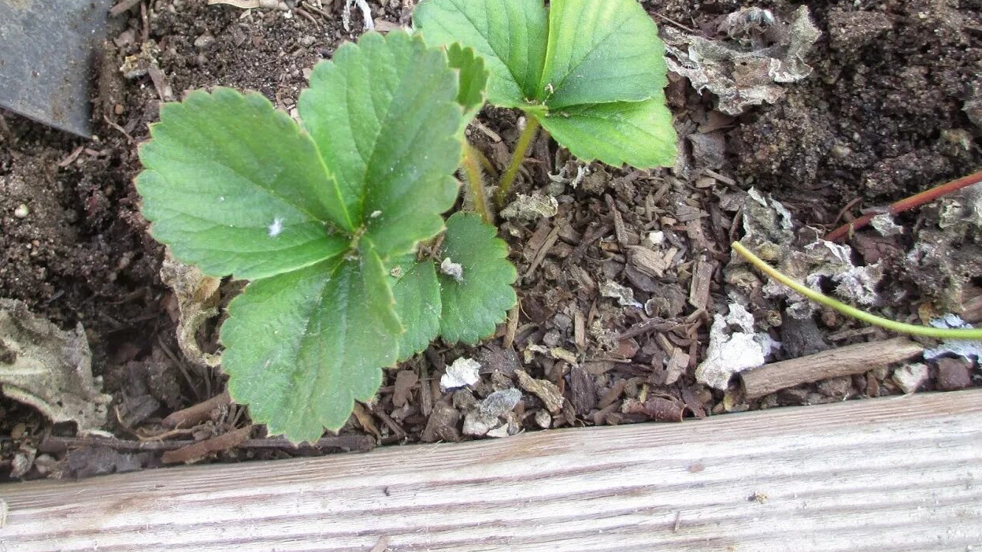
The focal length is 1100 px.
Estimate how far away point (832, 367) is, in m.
0.207
